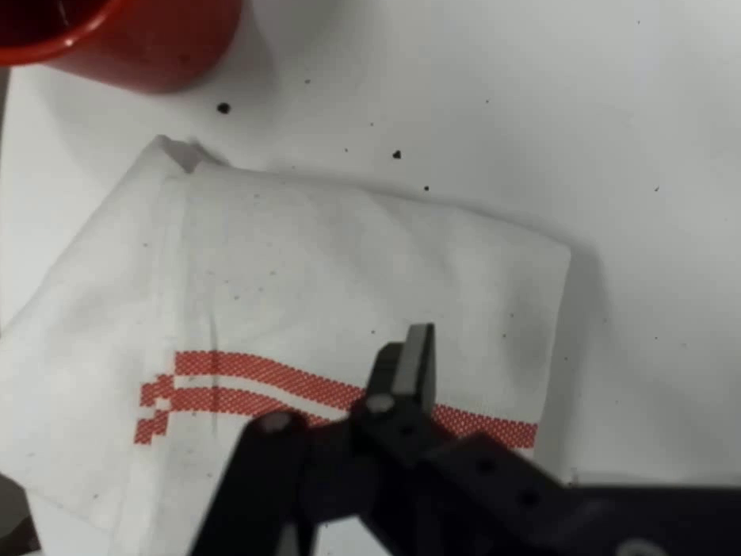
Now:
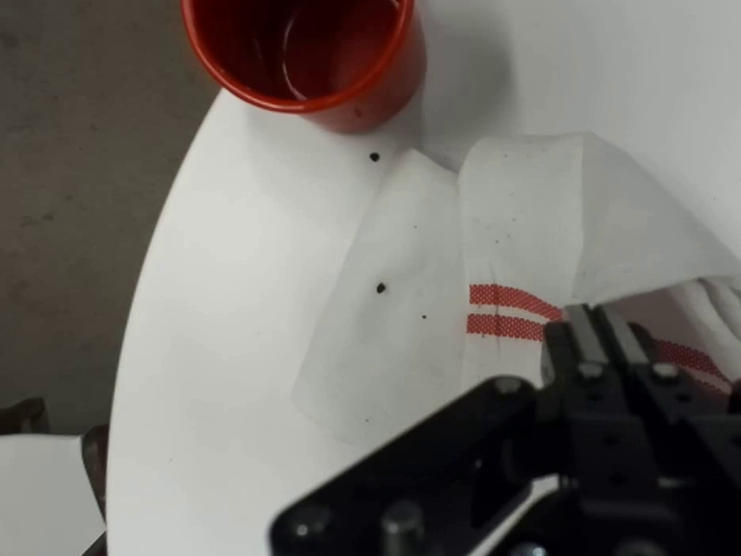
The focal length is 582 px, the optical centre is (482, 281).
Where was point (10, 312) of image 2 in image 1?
out of view
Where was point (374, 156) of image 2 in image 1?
[223, 108]
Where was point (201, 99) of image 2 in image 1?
hidden
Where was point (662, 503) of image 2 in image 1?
on the gripper
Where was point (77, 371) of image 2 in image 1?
hidden
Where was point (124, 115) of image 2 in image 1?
hidden
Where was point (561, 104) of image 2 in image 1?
out of view
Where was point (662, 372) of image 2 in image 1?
on the gripper
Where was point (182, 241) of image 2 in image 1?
[30, 289]
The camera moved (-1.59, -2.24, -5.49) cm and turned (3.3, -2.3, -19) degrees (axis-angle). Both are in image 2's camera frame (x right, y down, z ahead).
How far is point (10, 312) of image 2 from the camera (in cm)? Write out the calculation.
Match in image 1: out of view, so can't triangulate
Depth ~ 106.8 cm
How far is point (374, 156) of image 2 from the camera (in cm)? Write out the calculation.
Match in image 1: (223, 108)
Lens distortion: small
Corrected for the turn = (223, 108) rotated by (-3.3, 2.3, 19) degrees = (317, 77)
Parallax in y = 77 - 156 = -79 px
Pixels from centre = 77 - 281 = -204 px
Depth = (focal length * move down - pixels from centre * move ahead) / parallax = (582 * (-2.24) - (-204) * (-5.49)) / (-79) = (-1303.68 - 1119.96) / (-79) = -2423.64 / (-79) = 30.7 cm
